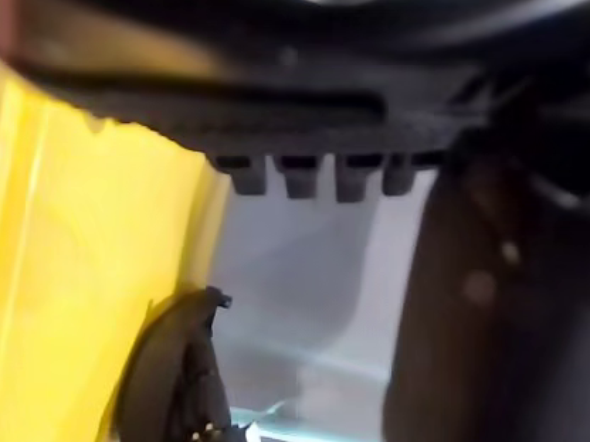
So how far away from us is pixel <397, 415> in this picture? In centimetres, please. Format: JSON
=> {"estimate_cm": 6.7}
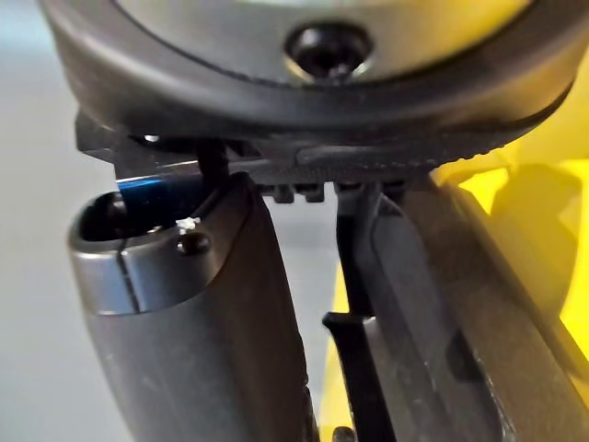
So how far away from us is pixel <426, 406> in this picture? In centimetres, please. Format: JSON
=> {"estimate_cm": 10.7}
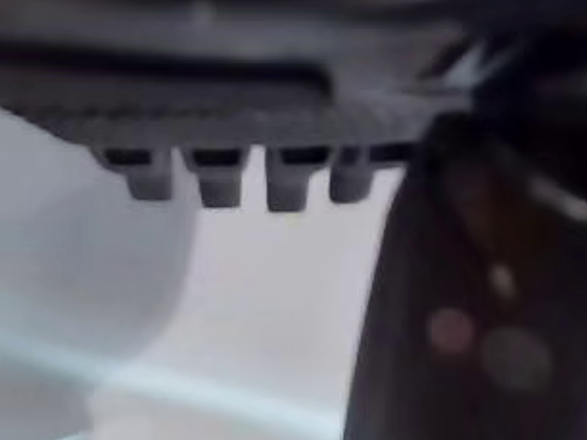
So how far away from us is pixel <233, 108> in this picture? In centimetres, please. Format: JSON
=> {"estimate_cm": 6.3}
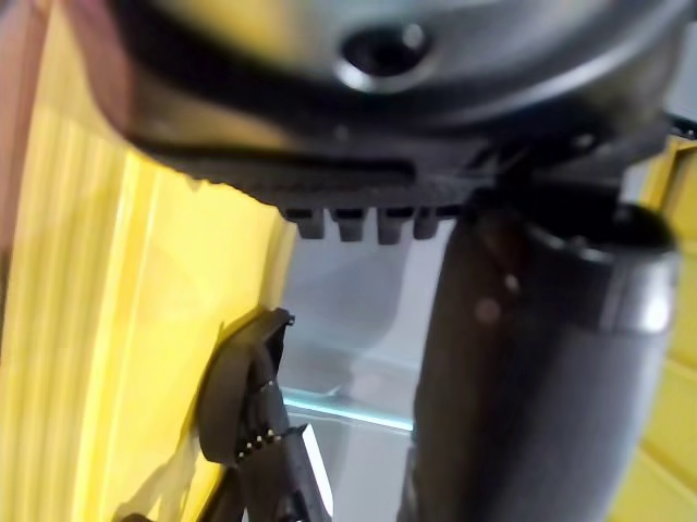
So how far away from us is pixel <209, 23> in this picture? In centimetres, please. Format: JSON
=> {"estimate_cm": 4.0}
